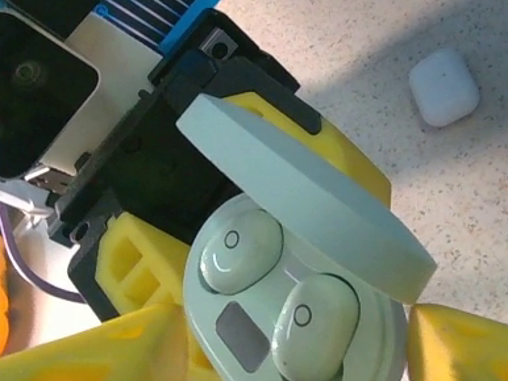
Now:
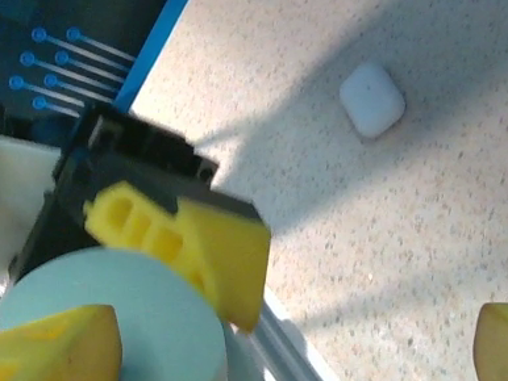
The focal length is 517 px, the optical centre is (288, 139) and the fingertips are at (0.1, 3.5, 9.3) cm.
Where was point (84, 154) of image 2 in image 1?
[204, 57]
